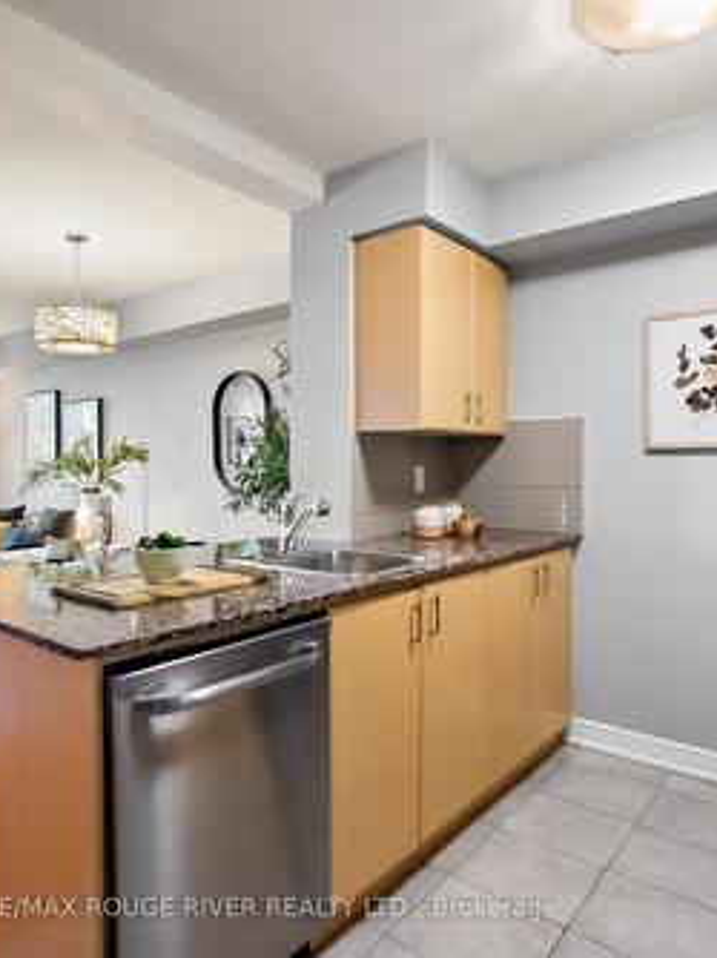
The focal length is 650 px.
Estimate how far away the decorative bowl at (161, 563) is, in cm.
160.9
